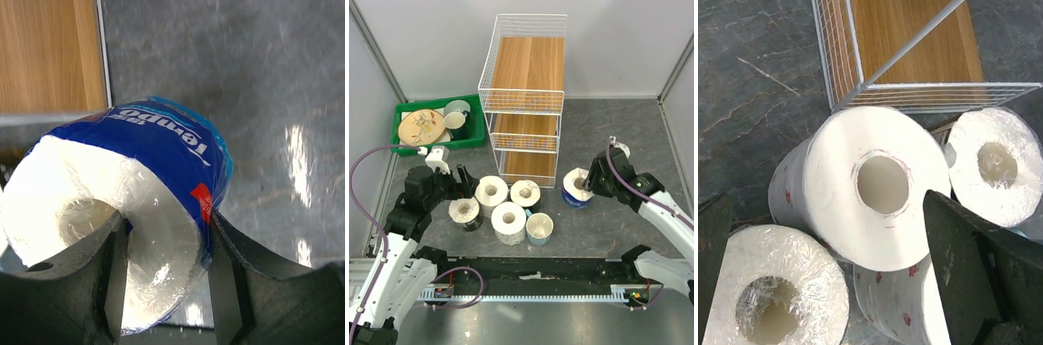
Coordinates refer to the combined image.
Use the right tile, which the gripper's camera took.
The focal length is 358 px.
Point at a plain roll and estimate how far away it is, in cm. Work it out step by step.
Position in the image: (880, 184)
Edge pixels: (832, 248), (903, 115)
Apparent span = √((903 - 832)² + (248 - 115)²) = 151 px
Actual span ≈ 10.3 cm
Distance = focal length · actual span / apparent span = 358 · 10.3 / 151 = 24.4 cm
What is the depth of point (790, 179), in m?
0.249
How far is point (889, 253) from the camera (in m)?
0.227
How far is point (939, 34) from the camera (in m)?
0.408
